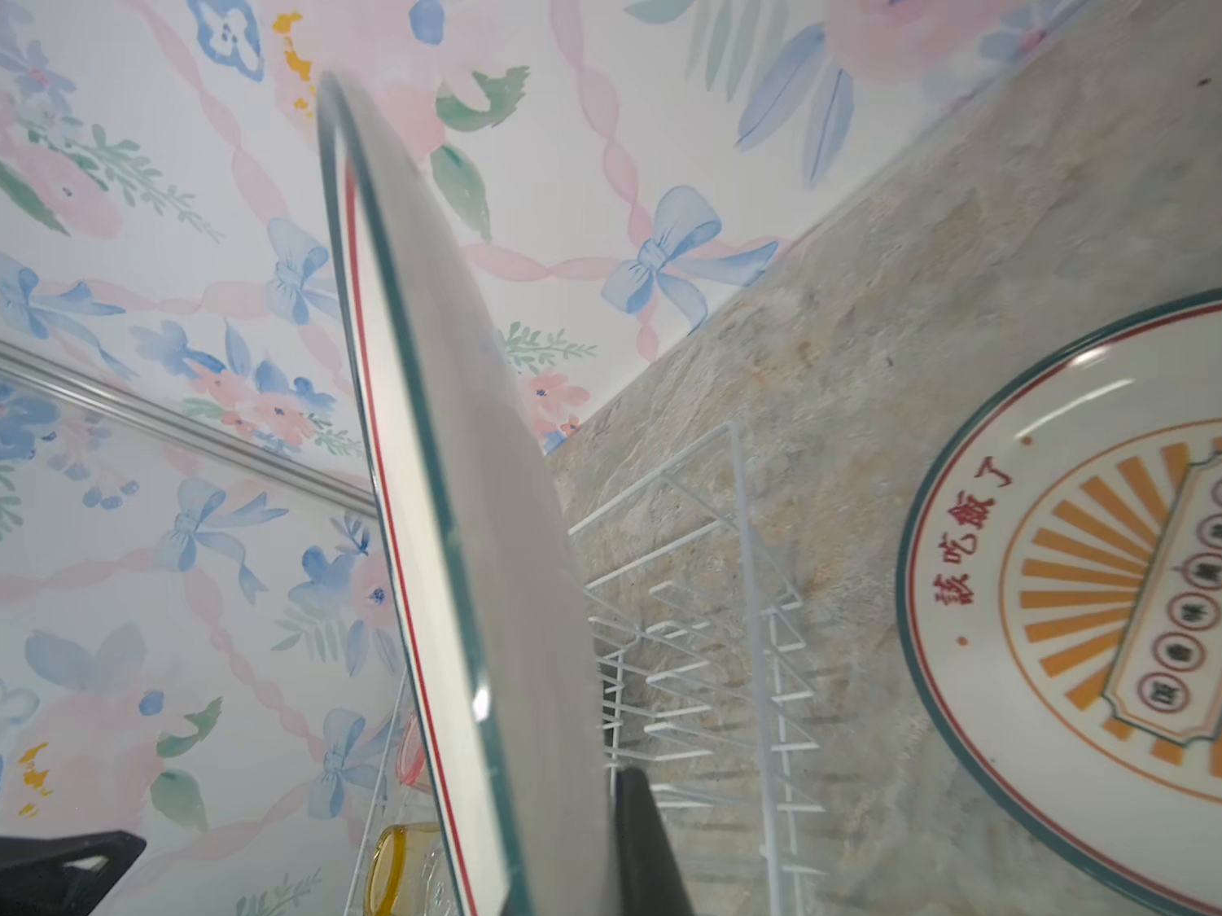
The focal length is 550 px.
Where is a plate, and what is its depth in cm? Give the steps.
Position in the image: (1158, 567)
Edge pixels: (1156, 308), (1156, 908)
Span in pixels = 908 − 308 = 600 px
Real span ≈ 19.8 cm
Depth = focal length × real span / span in pixels = 550 × 19.8 / 600 = 18.1 cm
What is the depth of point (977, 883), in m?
0.225
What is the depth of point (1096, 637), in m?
0.209
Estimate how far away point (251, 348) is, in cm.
73.1
